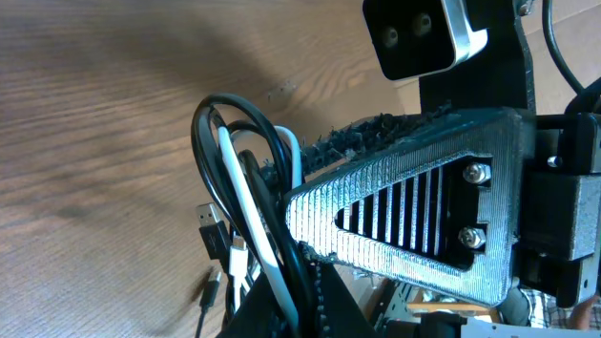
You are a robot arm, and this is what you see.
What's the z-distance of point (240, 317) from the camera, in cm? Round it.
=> Roughly 6 cm from the viewpoint.
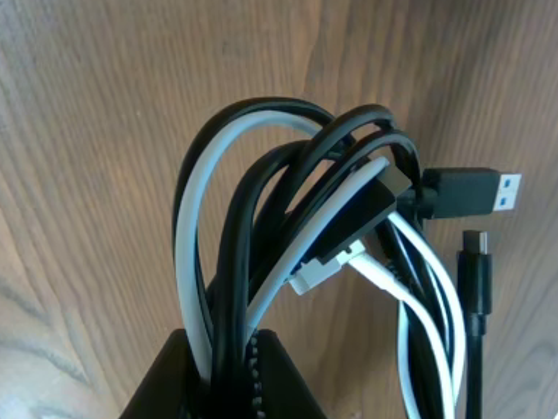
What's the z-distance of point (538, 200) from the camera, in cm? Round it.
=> Roughly 38 cm from the viewpoint.
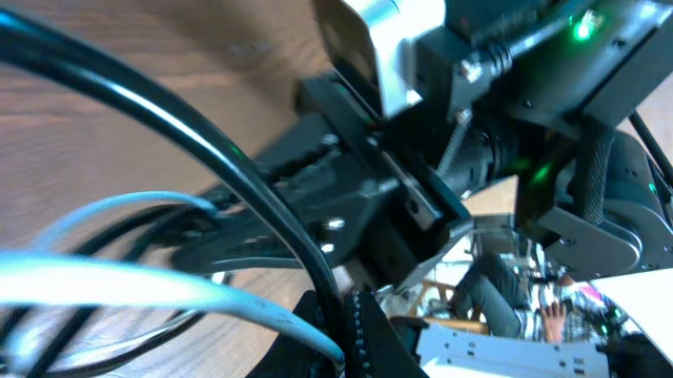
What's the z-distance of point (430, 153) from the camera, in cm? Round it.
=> Roughly 15 cm from the viewpoint.
